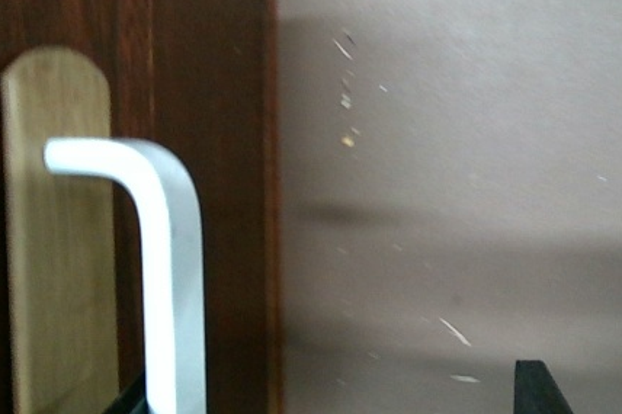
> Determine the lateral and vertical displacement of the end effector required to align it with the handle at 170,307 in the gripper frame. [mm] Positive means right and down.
[-37, -35]
